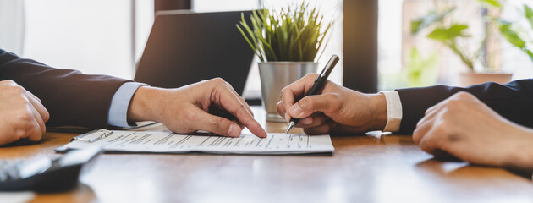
[INFO] farther from viewpoint the contract document seen at (200,142) vs the point at (110,57): The point at (110,57).
[INFO] the laptop seen at (195,50) / the contract document seen at (200,142) distance: 0.48 metres.
[INFO] depth at the laptop seen at (195,50): 1.25 metres.
[INFO] nearer the camera, the pen seen at (316,85) or the point at (186,22): The pen seen at (316,85).
[INFO] camera range to the point at (20,40): 1.37 metres.
